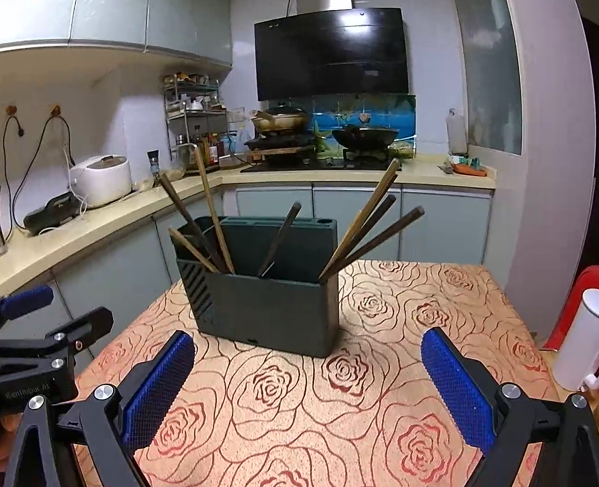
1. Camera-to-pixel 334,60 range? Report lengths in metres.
1.28 meters.
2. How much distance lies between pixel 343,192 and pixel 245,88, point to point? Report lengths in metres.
1.06 meters.
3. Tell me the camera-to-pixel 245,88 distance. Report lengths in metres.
1.59 meters.
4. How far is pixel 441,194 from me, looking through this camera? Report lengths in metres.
0.99 meters.
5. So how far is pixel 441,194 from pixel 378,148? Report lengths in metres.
0.40 meters.
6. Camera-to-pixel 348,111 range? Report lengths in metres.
1.48 meters.
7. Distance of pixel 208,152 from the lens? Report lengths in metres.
1.50 meters.
